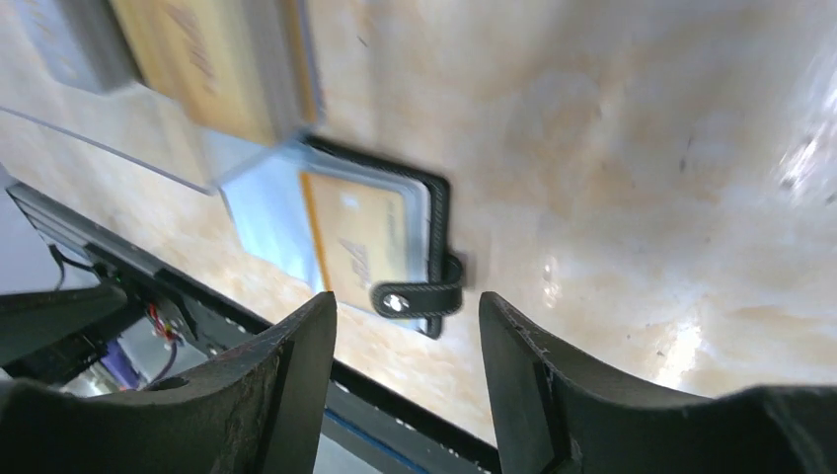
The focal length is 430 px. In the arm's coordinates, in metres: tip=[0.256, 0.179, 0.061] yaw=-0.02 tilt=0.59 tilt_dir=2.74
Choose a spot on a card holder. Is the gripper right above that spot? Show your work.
Card holder: pixel (405, 300)
Spot straight below the gripper: (470, 228)
Error right in the picture ≈ -0.017 m
Error up in the picture ≈ -0.032 m
Picture right, in the arm's axes = (cos(yaw), sin(yaw)) = (cos(-0.02), sin(-0.02)) = (1.000, -0.020)
Picture up, in the arm's axes = (-sin(yaw), cos(yaw)) = (0.020, 1.000)
Move = error right * picture right + error up * picture up = -0.017 * (1.000, -0.020) + (-0.032) * (0.020, 1.000) = (-0.018, -0.032) m
Goal = tip + move = (0.256, 0.179) + (-0.018, -0.032) = (0.238, 0.147) m
Length of the move = sqrt((-0.018)^2 + (-0.032)^2) = 0.037 m
Lined up (within 0.02 m)? 0.037 >= 0.02, so no
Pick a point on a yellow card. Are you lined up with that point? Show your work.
Yellow card: pixel (355, 211)
Spot straight below the gripper: (470, 228)
Error right in the picture ≈ -0.053 m
Error up in the picture ≈ -0.004 m
Picture right, in the arm's axes = (cos(yaw), sin(yaw)) = (cos(-0.02), sin(-0.02)) = (1.000, -0.020)
Picture up, in the arm's axes = (-sin(yaw), cos(yaw)) = (0.020, 1.000)
Move = error right * picture right + error up * picture up = -0.053 * (1.000, -0.020) + (-0.004) * (0.020, 1.000) = (-0.053, -0.003) m
Goal = tip + move = (0.256, 0.179) + (-0.053, -0.003) = (0.203, 0.176) m
Length of the move = sqrt((-0.053)^2 + (-0.003)^2) = 0.053 m
Lined up (within 0.02 m)? 0.053 >= 0.02, so no
